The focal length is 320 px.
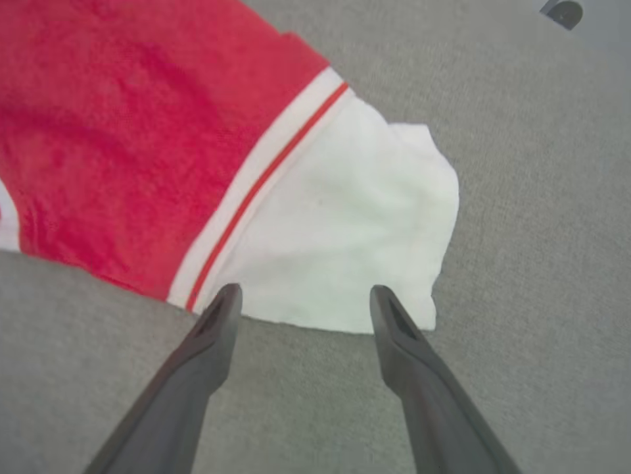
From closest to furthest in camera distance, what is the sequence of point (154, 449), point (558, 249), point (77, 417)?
point (154, 449) < point (77, 417) < point (558, 249)

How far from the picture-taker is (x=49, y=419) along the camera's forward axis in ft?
0.450

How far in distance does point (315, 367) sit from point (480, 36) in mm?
250

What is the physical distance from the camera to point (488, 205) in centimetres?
20.0

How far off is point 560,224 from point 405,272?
0.124 m

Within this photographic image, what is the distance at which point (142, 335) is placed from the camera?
150mm

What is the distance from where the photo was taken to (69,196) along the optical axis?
0.473ft

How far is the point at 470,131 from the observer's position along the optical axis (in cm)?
20.8

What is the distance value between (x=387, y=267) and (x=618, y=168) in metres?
0.214

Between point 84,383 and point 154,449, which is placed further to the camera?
point 84,383

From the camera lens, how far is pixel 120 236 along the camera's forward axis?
147 mm

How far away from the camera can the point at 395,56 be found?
0.205 metres

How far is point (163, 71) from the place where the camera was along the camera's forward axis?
147 millimetres

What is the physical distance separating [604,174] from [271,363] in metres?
0.263

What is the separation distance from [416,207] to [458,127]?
80 mm

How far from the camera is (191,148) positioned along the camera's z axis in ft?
0.494

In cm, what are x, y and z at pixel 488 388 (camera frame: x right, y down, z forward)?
(9.3, 8.2, 17.9)

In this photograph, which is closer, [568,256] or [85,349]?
[85,349]

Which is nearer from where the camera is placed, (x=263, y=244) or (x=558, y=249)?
(x=263, y=244)

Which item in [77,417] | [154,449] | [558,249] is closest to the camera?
[154,449]

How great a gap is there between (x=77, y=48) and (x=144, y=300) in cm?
12.6

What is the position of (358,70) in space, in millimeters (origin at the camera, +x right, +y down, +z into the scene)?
(26, -99, 194)

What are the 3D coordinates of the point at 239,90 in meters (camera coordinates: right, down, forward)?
(-0.034, -0.066, 0.144)
